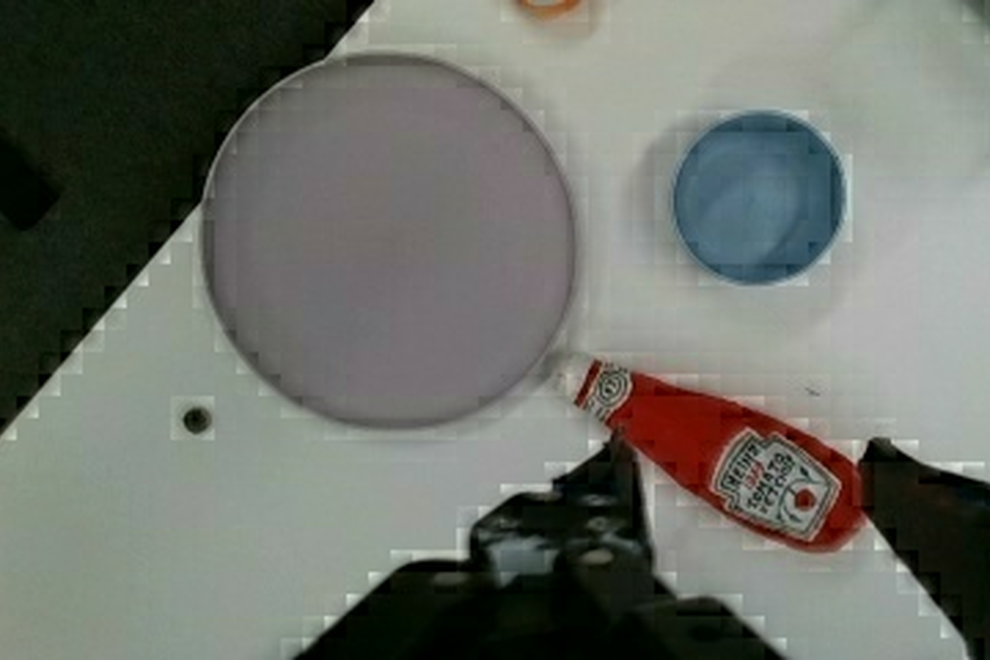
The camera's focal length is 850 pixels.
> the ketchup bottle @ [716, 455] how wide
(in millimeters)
Around 63 millimeters across.
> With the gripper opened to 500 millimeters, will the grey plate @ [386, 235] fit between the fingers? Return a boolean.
true
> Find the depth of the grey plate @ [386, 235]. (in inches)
Looks like 22.3 inches.
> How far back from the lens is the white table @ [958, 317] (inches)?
23.4 inches or so.
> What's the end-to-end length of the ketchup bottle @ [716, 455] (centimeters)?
It measures roughly 19.5 centimeters.
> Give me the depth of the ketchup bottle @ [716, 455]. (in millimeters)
Approximately 540 millimeters.
